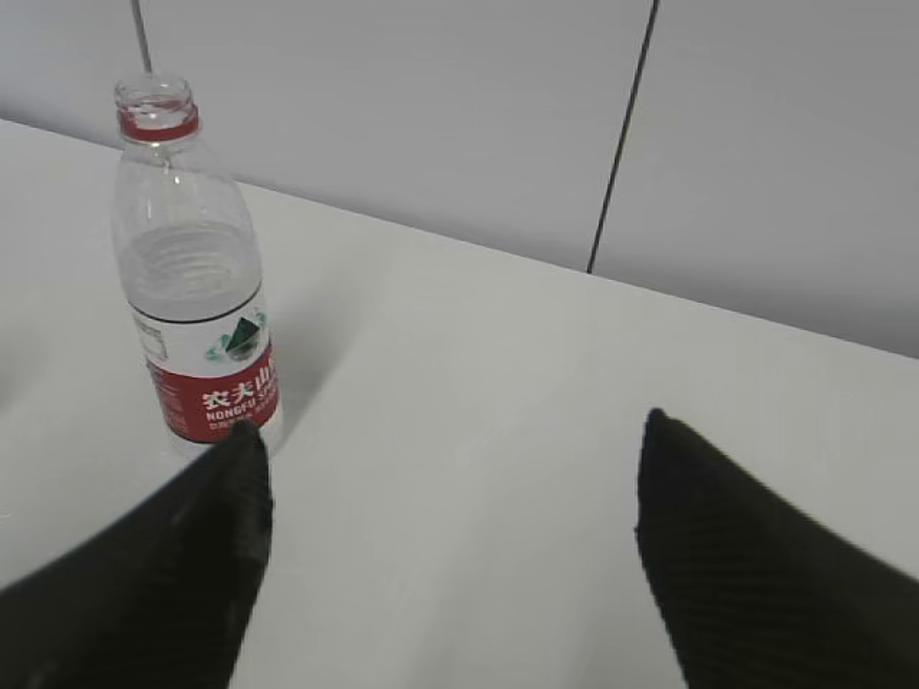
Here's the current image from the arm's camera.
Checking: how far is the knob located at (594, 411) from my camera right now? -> I'd need a view that shows the knob, and this one doesn't.
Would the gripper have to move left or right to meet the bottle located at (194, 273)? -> Relative to the gripper, the bottle located at (194, 273) is on the left.
